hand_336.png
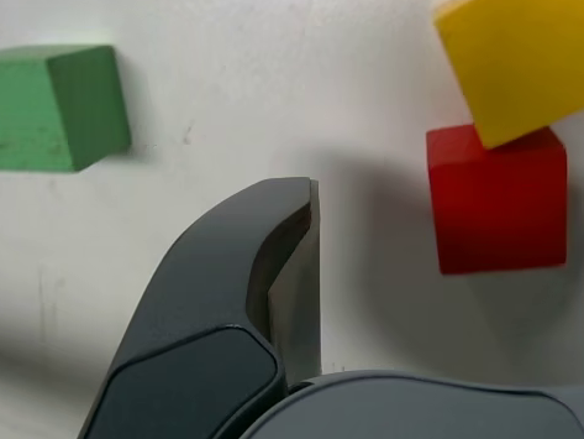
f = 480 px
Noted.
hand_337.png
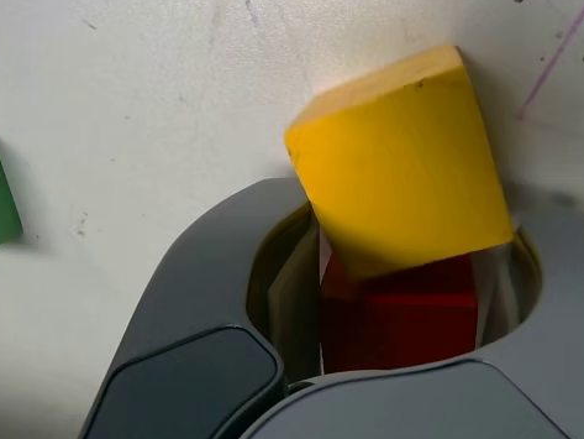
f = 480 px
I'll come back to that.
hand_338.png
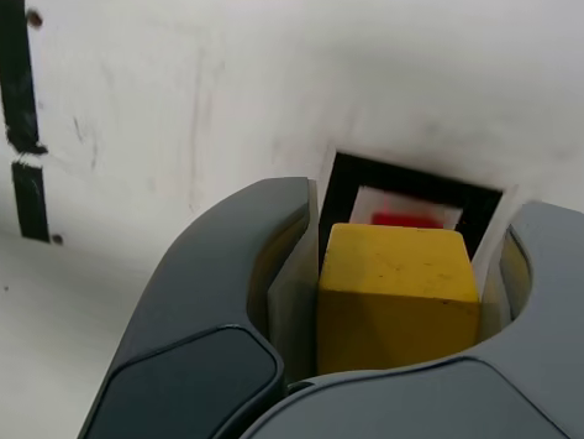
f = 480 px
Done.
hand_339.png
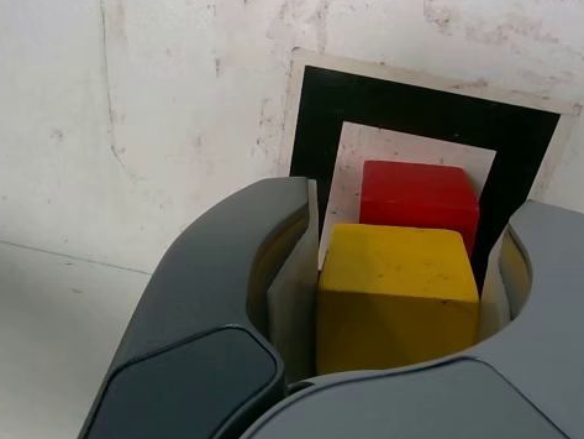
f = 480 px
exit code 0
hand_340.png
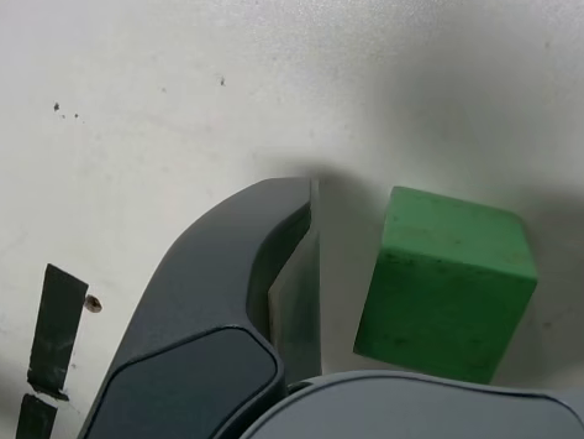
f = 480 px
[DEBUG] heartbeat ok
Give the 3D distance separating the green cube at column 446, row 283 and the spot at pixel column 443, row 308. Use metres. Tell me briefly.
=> 0.007 metres or so.
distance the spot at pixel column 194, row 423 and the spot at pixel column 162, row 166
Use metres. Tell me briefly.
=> Just about 0.127 metres.
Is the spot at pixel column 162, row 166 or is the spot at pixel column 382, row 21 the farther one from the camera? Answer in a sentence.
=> It's the spot at pixel column 162, row 166.
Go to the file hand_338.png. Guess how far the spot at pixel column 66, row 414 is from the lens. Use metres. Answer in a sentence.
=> The depth is 0.415 metres.
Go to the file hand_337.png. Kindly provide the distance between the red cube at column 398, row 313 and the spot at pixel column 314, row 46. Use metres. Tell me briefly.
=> About 0.075 metres apart.
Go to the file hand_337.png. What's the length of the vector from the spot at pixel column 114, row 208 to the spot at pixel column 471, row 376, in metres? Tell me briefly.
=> Estimated: 0.145 metres.
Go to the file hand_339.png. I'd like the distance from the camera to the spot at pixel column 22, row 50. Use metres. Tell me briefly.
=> 0.200 metres.
